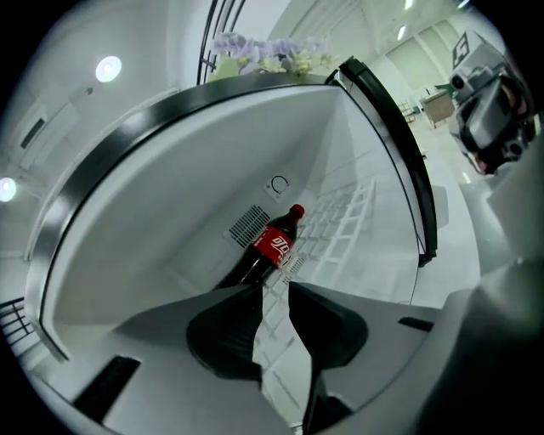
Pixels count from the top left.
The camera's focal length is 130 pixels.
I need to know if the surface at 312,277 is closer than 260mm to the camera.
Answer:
Yes
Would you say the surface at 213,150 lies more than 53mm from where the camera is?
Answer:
Yes
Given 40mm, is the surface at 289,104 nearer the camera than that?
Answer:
No
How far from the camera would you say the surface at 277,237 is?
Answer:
203mm
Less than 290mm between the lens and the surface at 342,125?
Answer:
Yes
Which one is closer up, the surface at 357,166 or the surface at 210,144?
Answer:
The surface at 210,144
